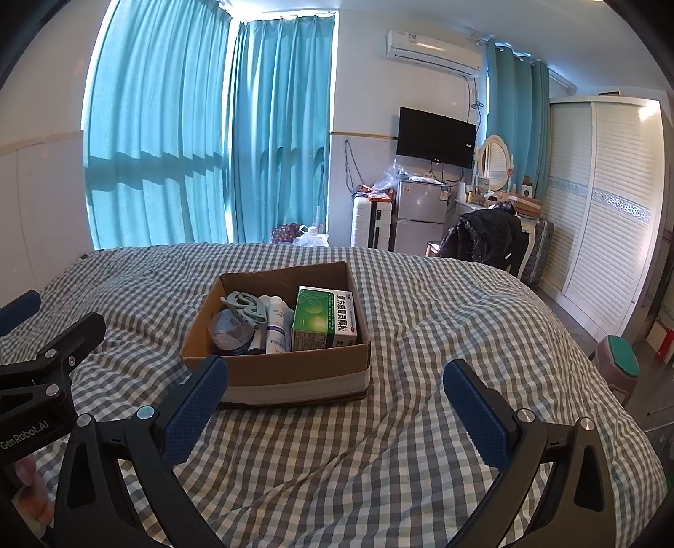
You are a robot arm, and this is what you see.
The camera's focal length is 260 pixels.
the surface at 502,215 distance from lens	115 centimetres
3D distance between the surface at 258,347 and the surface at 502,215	137 centimetres
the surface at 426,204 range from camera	189 centimetres
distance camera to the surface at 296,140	211 centimetres
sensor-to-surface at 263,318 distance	31 centimetres
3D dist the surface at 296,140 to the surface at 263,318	227 centimetres
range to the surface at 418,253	205 centimetres
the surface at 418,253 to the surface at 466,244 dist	76 centimetres
